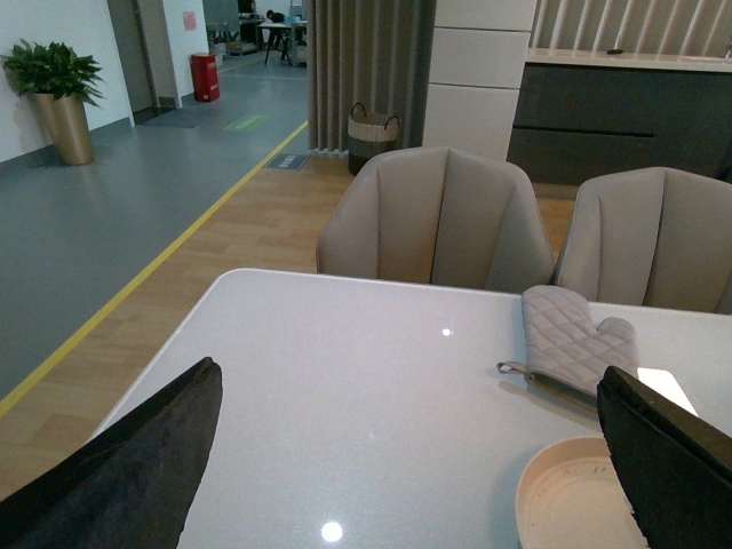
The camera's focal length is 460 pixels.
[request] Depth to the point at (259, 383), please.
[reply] The point at (259, 383) sits about 58.3 centimeters away.
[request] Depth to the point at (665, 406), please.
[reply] The point at (665, 406) sits about 8.3 centimeters away.
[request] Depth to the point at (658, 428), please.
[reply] The point at (658, 428) sits about 8.0 centimeters away.
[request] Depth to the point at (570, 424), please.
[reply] The point at (570, 424) sits about 53.0 centimeters away.
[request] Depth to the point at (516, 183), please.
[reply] The point at (516, 183) sits about 82.6 centimeters away.
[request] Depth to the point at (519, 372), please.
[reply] The point at (519, 372) sits about 58.7 centimeters away.
